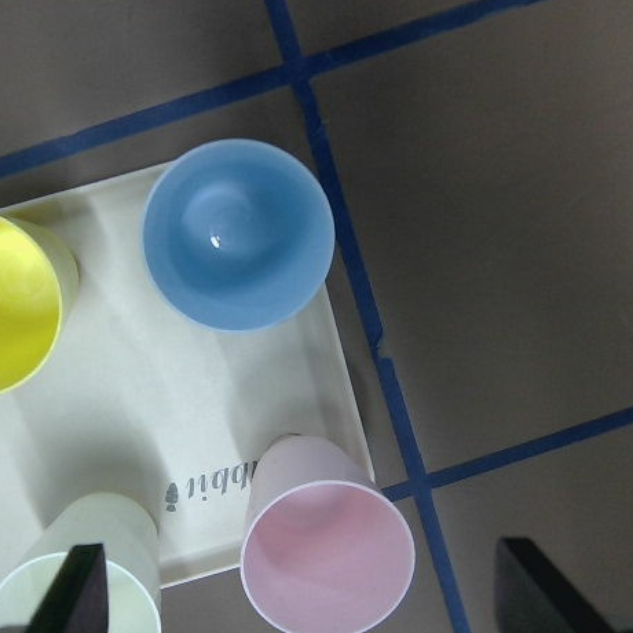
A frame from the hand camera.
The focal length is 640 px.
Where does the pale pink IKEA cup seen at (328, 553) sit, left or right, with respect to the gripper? From what I can see, right.
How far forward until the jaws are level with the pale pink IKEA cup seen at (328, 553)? About 168 mm, forward only.
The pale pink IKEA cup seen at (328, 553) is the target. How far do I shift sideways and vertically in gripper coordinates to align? Move 29 mm to the right and 82 mm down.
